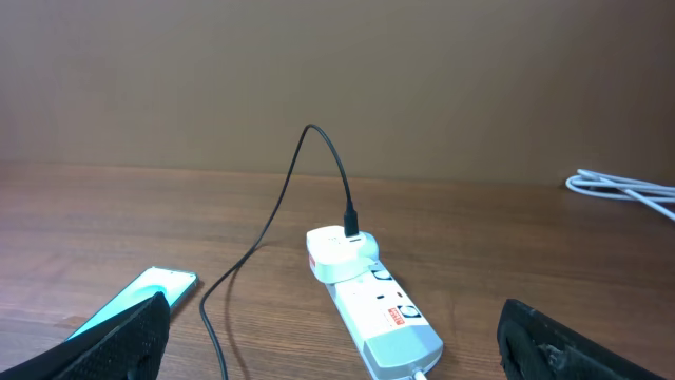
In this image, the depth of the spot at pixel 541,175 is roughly 60.4 cm.
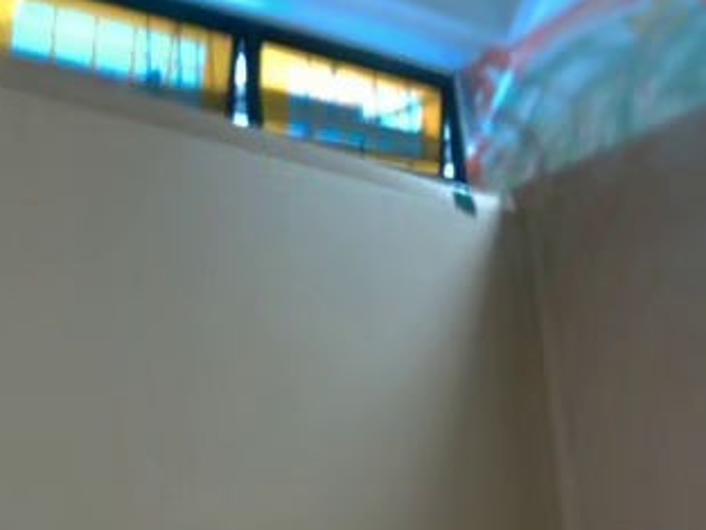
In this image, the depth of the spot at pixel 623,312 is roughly 106.6 cm.
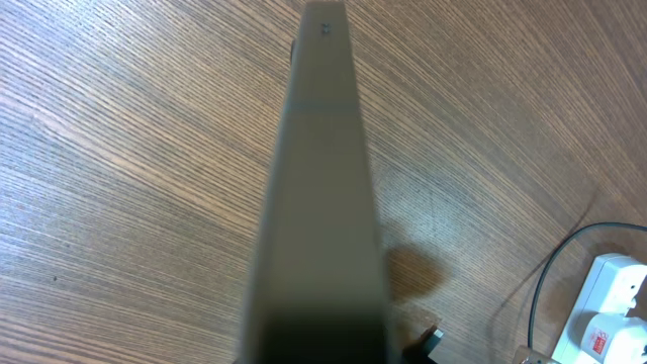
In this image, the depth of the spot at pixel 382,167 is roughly 24.9 cm.
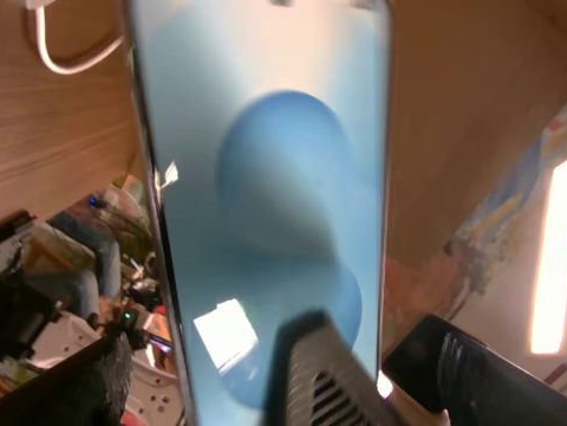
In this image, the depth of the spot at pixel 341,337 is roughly 11.8 cm.
